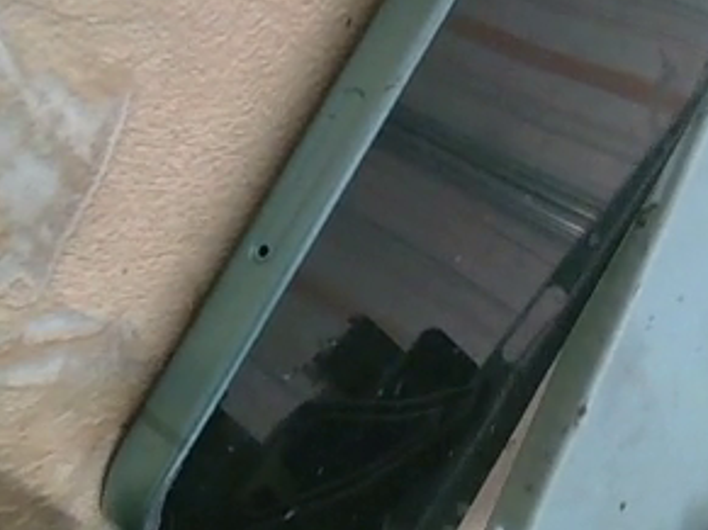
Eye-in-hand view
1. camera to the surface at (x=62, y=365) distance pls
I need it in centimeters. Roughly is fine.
8 cm
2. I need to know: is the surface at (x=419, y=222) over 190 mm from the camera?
no
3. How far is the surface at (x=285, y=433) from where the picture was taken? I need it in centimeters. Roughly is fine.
10 cm
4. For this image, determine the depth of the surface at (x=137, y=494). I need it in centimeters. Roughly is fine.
9 cm
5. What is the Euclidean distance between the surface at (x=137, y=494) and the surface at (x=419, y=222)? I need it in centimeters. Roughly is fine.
4 cm
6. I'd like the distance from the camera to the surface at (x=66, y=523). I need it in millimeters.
93 mm
